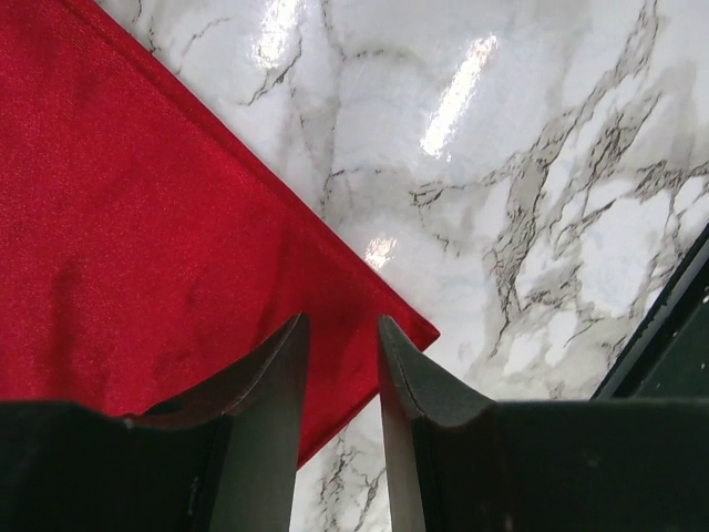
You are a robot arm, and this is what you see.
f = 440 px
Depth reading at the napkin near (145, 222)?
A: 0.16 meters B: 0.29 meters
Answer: A
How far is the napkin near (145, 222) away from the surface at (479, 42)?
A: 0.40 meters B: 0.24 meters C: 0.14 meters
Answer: C
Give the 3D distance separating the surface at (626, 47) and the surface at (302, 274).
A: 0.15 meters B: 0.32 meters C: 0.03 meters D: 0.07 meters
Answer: A
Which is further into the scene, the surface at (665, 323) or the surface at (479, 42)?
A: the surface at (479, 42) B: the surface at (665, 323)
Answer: B
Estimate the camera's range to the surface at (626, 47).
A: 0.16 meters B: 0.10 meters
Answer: A
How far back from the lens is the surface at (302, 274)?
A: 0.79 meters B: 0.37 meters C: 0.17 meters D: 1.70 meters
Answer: C
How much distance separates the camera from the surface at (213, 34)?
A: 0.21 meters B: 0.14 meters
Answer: B
